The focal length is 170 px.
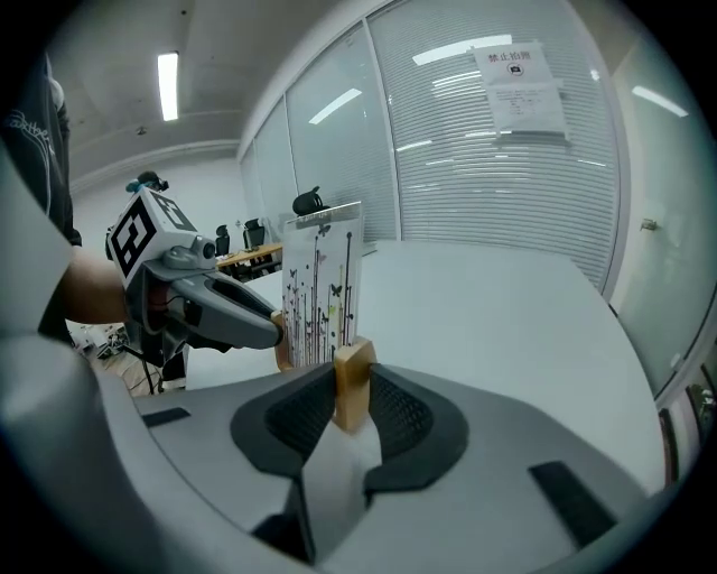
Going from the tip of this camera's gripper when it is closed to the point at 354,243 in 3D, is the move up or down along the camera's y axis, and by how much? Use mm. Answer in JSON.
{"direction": "up", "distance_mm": 77}

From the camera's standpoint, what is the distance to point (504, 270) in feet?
1.324

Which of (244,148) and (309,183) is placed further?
(244,148)

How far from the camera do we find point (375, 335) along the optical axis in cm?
27.4

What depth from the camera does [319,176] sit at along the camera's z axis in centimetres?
130.4

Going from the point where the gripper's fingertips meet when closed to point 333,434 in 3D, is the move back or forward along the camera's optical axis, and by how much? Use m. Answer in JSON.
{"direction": "forward", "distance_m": 0.027}

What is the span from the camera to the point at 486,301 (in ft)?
0.977

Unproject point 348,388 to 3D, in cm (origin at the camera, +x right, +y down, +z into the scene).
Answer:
(-0.5, 7.1, 10.4)

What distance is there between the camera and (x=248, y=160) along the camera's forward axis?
2333mm

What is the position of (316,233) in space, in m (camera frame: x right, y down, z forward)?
(-0.027, -0.034, 0.111)

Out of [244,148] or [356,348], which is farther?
[244,148]

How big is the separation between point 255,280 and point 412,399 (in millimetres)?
739

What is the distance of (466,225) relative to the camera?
0.715 metres

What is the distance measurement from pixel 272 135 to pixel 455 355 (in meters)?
2.649

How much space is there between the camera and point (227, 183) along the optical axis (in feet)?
8.920

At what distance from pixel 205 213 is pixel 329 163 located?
3188 millimetres

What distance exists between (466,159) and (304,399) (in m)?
0.978

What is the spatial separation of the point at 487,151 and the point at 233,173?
14.020 feet

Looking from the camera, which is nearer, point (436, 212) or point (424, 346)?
point (424, 346)

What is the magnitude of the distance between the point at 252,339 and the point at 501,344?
0.313 metres

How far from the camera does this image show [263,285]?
1.902 feet

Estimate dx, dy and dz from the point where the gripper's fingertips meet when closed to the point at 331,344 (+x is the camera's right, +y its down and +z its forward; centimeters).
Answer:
(-1.1, -1.1, 0.5)

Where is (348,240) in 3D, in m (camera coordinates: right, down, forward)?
(-0.005, -0.026, 0.100)

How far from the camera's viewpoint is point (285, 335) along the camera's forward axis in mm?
151

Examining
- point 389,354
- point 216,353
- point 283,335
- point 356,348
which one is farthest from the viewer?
point 216,353

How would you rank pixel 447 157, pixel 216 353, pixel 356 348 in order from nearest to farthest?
1. pixel 356 348
2. pixel 216 353
3. pixel 447 157

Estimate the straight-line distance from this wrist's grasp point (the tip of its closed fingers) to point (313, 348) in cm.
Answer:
2.9
